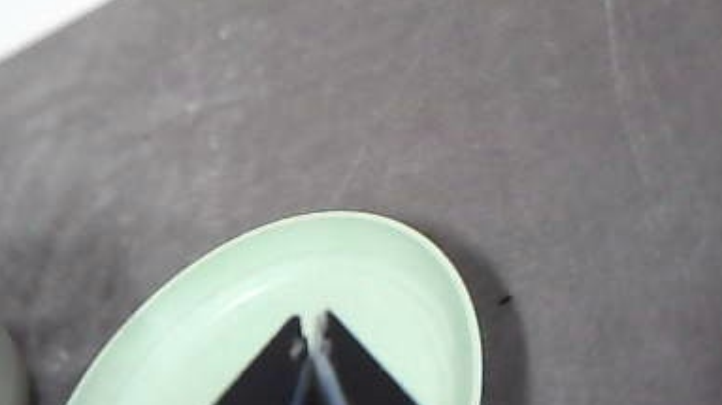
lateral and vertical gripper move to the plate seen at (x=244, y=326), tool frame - left 3.1 cm / down 13.5 cm
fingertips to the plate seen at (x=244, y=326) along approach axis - 22.3 cm
